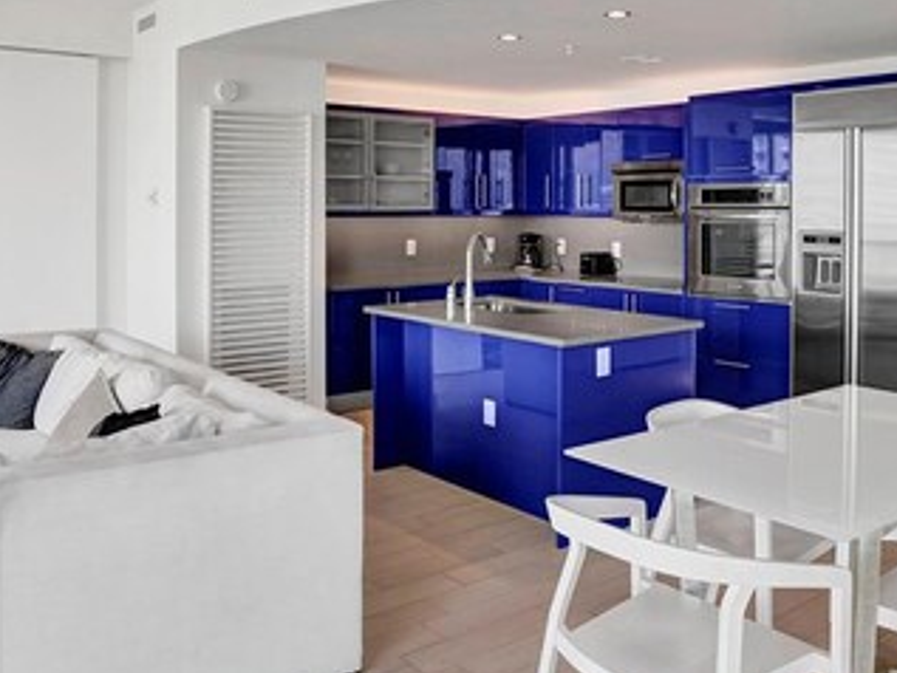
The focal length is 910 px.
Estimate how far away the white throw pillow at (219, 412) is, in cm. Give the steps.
Endpoints: (163, 391), (265, 425)
Physical size ≈ 33.4 cm
Size in the image = √((265 − 163)² + (425 − 391)²) = 108 px
Distance from the camera = focal length × physical size / size in the image = 910 × 33.4 / 108 = 281.4 cm
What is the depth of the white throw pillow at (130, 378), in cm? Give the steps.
Endpoints: (106, 377), (163, 377)
Physical size ≈ 21.3 cm
Size in the image = 163 − 106 = 57 px
Distance from the camera = focal length × physical size / size in the image = 910 × 21.3 / 57 = 340.1 cm
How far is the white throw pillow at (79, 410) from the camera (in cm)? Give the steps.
Endpoints: (50, 445), (111, 384)
Physical size ≈ 30.4 cm
Size in the image = √((111 − 50)² + (445 − 384)²) = 86 px
Distance from the camera = focal length × physical size / size in the image = 910 × 30.4 / 86 = 321.7 cm
